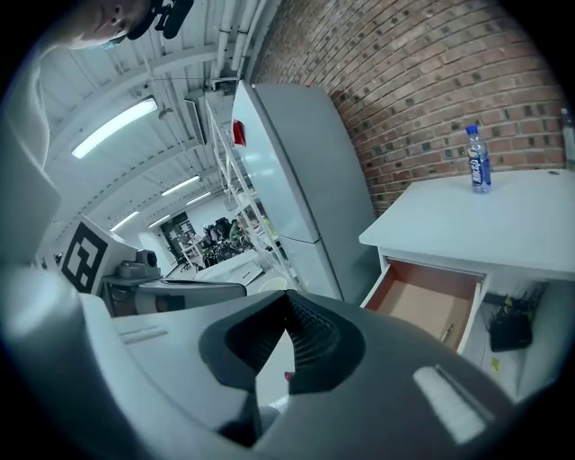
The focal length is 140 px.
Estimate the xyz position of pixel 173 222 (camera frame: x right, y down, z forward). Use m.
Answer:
(-3.295, -0.087, 3.227)

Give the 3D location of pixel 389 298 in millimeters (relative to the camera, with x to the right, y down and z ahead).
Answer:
(352, 256, 377)

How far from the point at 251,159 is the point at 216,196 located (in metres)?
3.254

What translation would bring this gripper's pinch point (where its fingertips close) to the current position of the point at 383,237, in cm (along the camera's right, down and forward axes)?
(26.0, -2.0, 21.5)

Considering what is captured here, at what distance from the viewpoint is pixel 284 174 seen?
53.8cm

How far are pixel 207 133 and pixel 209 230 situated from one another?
7.591ft

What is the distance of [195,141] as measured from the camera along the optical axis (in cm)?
217.2

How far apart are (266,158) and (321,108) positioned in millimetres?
460

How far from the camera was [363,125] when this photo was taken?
65.1cm

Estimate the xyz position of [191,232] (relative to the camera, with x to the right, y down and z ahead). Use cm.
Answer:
(-280.0, 19.8, 345.1)

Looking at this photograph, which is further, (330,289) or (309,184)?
(330,289)

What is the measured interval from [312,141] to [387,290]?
0.712 meters

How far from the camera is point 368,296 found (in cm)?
35.5

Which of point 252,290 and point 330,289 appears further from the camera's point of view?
point 252,290

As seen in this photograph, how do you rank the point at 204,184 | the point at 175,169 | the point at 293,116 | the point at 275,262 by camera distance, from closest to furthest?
the point at 293,116
the point at 275,262
the point at 175,169
the point at 204,184

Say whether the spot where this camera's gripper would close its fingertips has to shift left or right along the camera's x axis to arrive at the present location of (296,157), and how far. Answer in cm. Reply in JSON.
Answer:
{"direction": "right", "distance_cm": 4.3}

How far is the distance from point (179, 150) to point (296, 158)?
2.961 meters

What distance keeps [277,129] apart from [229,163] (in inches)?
31.68

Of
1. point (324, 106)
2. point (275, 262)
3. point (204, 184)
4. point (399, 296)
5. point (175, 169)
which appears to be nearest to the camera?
point (399, 296)

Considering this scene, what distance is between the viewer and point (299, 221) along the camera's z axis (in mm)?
618

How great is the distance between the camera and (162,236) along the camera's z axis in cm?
308.8

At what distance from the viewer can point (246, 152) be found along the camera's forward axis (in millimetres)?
754

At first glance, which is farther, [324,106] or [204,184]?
[204,184]

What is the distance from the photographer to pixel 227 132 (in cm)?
97.7

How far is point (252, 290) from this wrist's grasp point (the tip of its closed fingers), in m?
1.784

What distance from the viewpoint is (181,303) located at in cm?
8.3

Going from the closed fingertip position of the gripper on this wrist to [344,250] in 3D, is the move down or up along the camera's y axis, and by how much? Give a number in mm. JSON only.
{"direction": "down", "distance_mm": 82}
